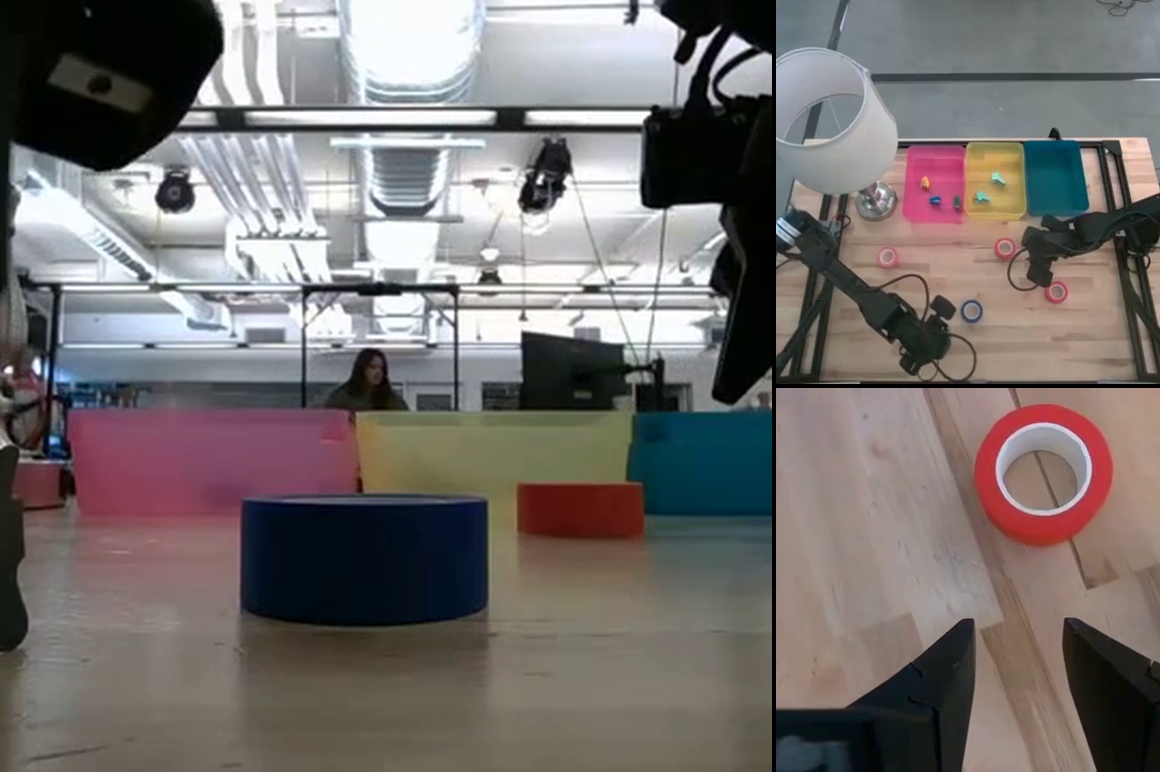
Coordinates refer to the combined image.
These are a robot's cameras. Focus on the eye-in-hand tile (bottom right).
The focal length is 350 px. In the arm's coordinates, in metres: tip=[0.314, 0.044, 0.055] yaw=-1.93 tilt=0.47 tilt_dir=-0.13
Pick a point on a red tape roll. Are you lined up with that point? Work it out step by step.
Red tape roll: pixel (1044, 473)
Where the gripper would land: (1029, 629)
Error right in the image ≈ 0.008 m
Error up in the image ≈ 0.080 m
Image right, in the arm's axes = (cos(yaw), sin(yaw)) = (cos(-1.93), sin(-1.93)) = (-0.352, -0.936)
Image up, in the arm's axes = (-sin(yaw), cos(yaw)) = (0.936, -0.352)
Move = error right * image right + error up * image up = 0.008 * (-0.352, -0.936) + 0.080 * (0.936, -0.352) = (0.072, -0.036) m
Target = tip + move = (0.314, 0.044) + (0.072, -0.036) = (0.386, 0.008) m
Distance to move = sqrt(0.072^2 + (-0.036)^2) = 0.080 m
Lined up (within 0.02 m)? 0.080 >= 0.02, so no
